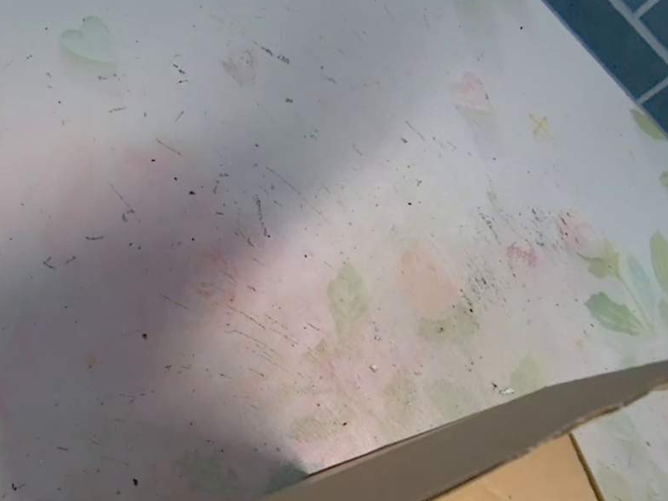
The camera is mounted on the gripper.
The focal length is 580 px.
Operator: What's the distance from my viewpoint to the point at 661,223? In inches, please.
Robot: 22.7 inches.
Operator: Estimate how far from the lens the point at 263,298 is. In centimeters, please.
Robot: 34.2 centimeters.
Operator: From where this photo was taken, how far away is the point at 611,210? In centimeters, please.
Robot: 55.1 centimeters.
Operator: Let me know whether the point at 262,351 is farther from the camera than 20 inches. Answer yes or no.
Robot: No.
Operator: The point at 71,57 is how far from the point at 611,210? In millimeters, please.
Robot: 426 millimeters.
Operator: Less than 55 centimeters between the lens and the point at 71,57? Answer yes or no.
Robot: Yes.
